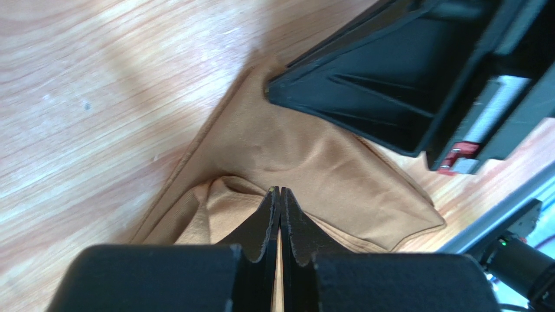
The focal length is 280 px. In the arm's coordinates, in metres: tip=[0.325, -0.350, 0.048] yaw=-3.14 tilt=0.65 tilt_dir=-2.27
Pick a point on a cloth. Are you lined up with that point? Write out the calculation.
Cloth: pixel (262, 146)
Going straight down, the gripper lands at: (254, 167)
Error right in the image ~ 0.006 m
Error up in the image ~ 0.014 m
Image right, in the arm's axes = (cos(yaw), sin(yaw)) = (cos(-3.14), sin(-3.14)) = (-1.000, -0.002)
Image up, in the arm's axes = (-sin(yaw), cos(yaw)) = (0.002, -1.000)
Move = error right * image right + error up * image up = 0.006 * (-1.000, -0.002) + 0.014 * (0.002, -1.000) = (-0.006, -0.014) m
New position = tip + move = (0.325, -0.350) + (-0.006, -0.014) = (0.319, -0.364) m
Distance to move = sqrt((-0.006)**2 + (-0.014)**2) = 0.015 m
Lined up (within 0.02 m)? 0.015 < 0.02, so yes
